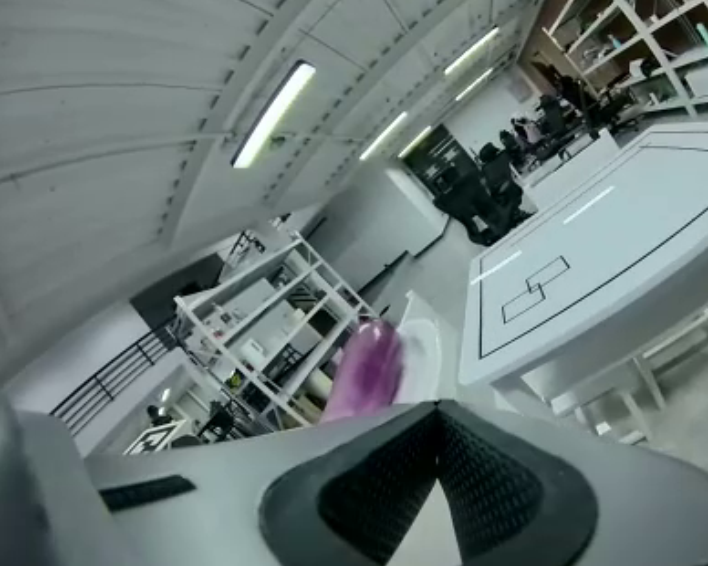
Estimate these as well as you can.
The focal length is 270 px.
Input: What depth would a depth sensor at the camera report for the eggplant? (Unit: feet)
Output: 0.6 feet.
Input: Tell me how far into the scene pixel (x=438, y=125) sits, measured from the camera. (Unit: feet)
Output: 15.1 feet.
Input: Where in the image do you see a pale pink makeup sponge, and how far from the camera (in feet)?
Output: Not visible.
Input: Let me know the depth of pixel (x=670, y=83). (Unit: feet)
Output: 3.8 feet.
